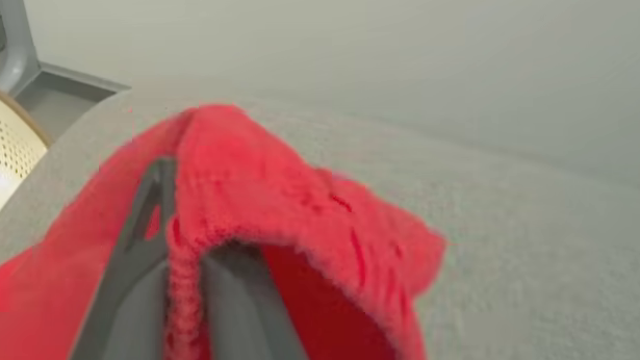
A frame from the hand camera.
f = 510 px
Estimate the camera's range to pixel [441, 184].
That's 36 cm.
Please report the distance between the lens and pixel [517, 219].
Roughly 35 cm.
What margin of depth does pixel [438, 150] have over pixel [541, 309]?
It's 8 cm farther away.
